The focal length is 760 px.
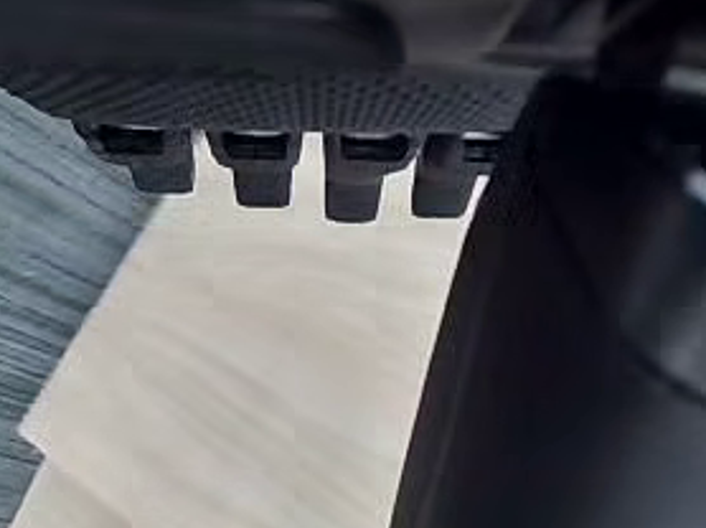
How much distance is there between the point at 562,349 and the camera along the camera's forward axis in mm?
45

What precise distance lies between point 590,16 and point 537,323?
0.02 meters

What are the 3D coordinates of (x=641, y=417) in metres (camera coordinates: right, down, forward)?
(0.016, 0.009, 0.042)

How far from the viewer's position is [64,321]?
73.6cm

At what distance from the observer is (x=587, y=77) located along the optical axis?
0.06 meters

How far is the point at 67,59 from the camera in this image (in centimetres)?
6.1

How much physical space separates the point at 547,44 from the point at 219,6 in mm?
22

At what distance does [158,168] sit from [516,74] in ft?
0.27

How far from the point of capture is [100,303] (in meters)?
0.80

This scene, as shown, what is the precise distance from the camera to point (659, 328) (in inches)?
1.61

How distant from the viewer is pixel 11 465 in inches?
28.60

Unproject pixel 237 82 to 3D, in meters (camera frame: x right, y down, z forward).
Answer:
(-0.010, -0.015, 0.065)

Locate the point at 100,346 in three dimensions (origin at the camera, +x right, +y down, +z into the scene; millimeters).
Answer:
(-264, 87, 778)

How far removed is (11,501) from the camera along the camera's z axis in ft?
2.41

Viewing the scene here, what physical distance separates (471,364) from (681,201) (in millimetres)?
18

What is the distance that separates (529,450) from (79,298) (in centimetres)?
75.2

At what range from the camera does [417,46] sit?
0.179 feet
